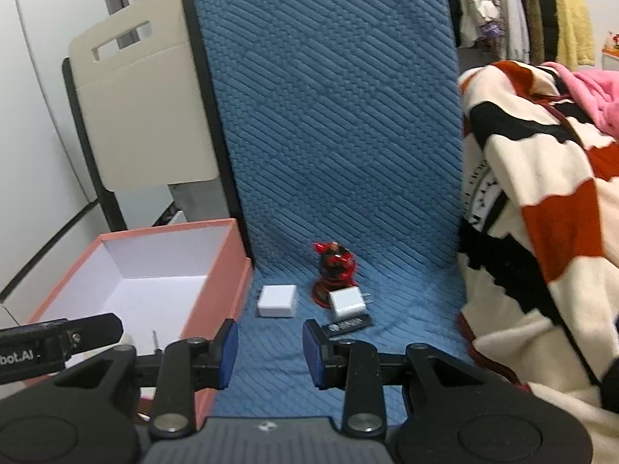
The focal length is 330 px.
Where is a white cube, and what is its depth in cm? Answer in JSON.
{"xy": [277, 301], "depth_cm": 49.1}
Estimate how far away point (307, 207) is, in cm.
51.7
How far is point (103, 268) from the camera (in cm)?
62.3
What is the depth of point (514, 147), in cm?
30.8
